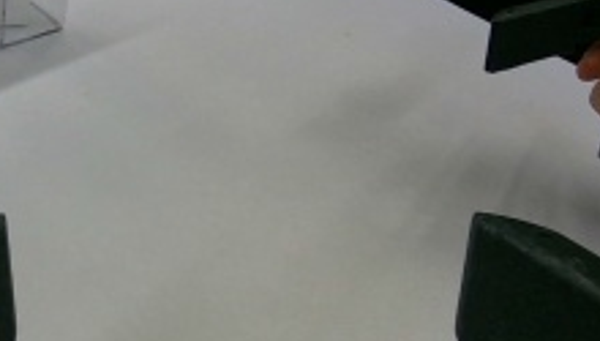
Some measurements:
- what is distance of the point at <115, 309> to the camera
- roughly 188 mm
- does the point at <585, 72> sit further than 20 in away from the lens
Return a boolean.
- false
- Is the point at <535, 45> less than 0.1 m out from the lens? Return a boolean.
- false
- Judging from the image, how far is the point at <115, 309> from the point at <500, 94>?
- roughly 330 mm
